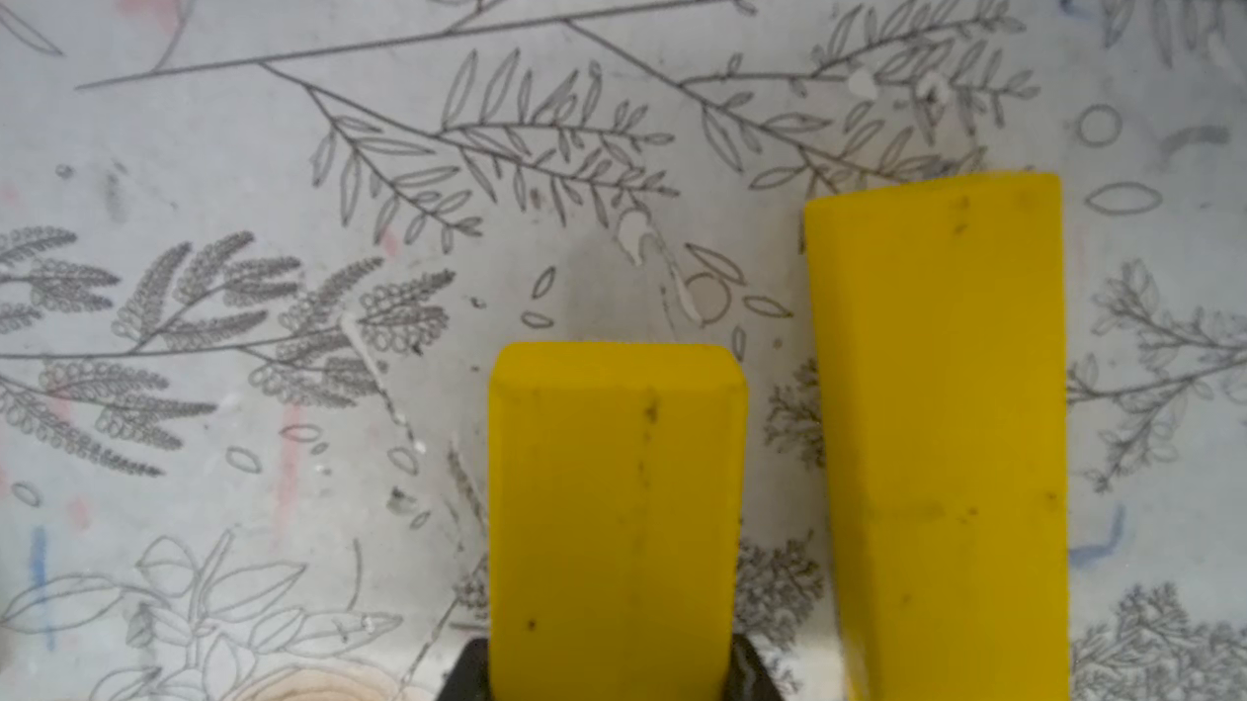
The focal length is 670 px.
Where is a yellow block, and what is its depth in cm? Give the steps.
Position in the image: (619, 424)
Opposite edges: (491, 615), (730, 615)
Size in pixels = 730 - 491 = 239 px
Physical size: about 2.9 cm
Distance from the camera = focal length * physical size / size in pixels = 670 * 2.9 / 239 = 8.1 cm
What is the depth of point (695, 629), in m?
0.082
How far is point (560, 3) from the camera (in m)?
0.093
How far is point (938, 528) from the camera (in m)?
0.092
